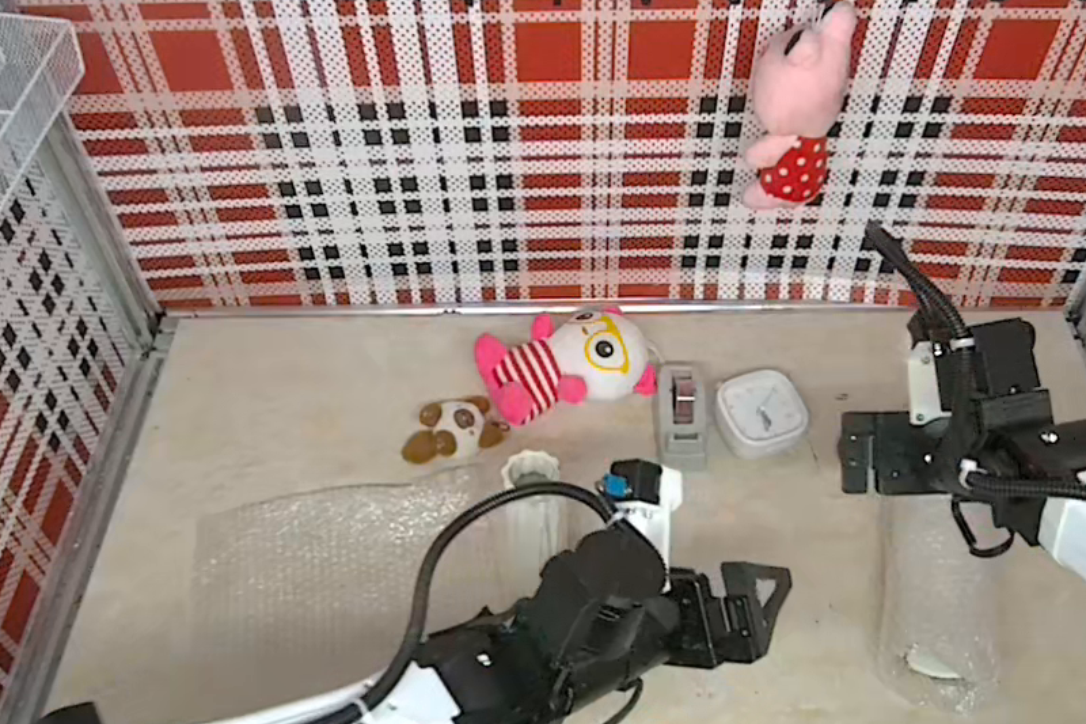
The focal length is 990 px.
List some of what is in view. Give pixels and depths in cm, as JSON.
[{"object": "pink striped owl plush", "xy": [596, 355], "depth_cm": 109.0}, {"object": "grey tape dispenser", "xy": [687, 389], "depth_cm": 109.0}, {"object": "pink pig plush toy", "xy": [801, 78], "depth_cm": 92.6}]
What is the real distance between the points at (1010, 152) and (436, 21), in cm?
64.4
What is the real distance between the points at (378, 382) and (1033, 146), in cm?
79.7
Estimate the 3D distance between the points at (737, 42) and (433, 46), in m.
0.308
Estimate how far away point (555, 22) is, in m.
0.989
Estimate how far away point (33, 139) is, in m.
0.864
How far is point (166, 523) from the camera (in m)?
1.053
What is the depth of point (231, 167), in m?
1.115
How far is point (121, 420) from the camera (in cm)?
119.4
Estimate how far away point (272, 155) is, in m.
1.111
